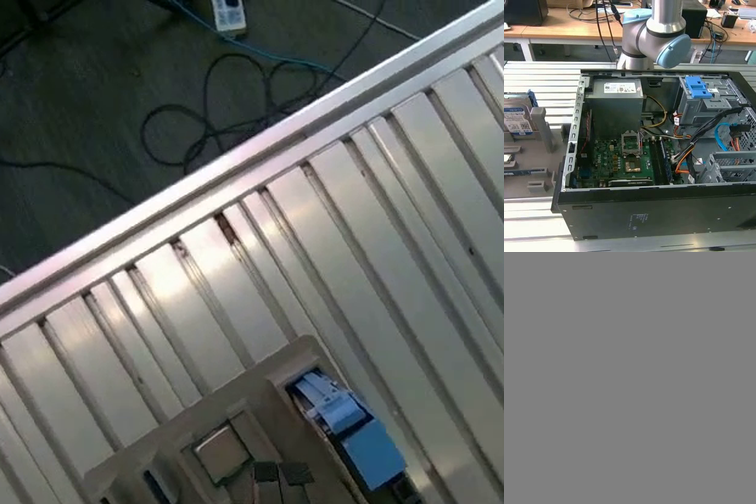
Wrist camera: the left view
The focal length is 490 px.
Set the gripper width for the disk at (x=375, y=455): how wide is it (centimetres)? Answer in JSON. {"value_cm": 2.1}
